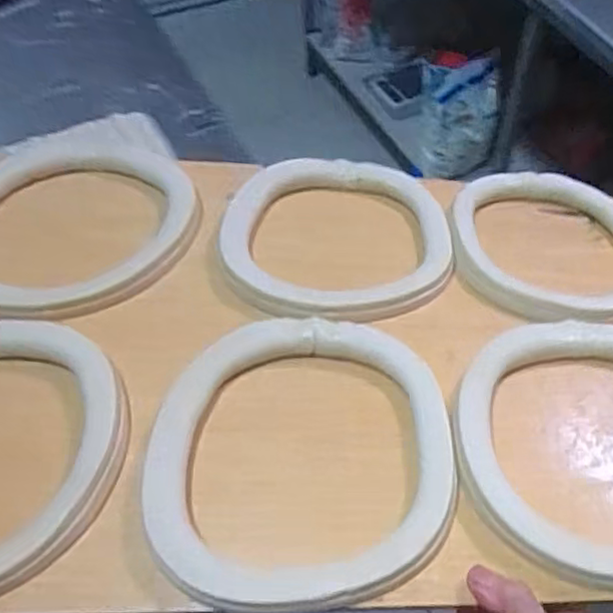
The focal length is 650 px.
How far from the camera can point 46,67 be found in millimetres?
1186

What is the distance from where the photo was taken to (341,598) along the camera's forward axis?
0.340m

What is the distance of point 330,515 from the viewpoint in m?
0.385

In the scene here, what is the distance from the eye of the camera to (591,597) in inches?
12.92

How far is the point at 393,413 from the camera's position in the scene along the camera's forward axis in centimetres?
42.3

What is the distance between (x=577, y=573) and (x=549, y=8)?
1.139 metres

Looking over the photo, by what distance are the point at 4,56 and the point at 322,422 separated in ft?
3.340

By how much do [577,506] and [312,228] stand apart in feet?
1.026

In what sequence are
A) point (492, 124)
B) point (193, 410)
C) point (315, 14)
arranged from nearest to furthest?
1. point (193, 410)
2. point (492, 124)
3. point (315, 14)

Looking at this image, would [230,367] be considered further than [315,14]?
No

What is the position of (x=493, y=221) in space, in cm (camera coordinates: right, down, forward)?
(17.6, -7.9, 59.3)

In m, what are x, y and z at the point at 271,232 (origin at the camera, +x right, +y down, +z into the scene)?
(-0.026, -0.059, 0.554)

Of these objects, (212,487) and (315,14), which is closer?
(212,487)

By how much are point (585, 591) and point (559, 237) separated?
33.1 centimetres

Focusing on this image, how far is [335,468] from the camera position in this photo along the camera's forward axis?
40.6 cm

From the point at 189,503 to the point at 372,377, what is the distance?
0.143 metres

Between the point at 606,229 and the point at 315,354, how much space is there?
305mm

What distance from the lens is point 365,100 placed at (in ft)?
7.086

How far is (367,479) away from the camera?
0.397 metres

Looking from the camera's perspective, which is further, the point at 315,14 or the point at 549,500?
the point at 315,14

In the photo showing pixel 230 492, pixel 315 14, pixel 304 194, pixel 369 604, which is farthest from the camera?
pixel 315 14

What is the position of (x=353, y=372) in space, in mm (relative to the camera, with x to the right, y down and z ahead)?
(34, 47, 450)

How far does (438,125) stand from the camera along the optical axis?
1.822 meters
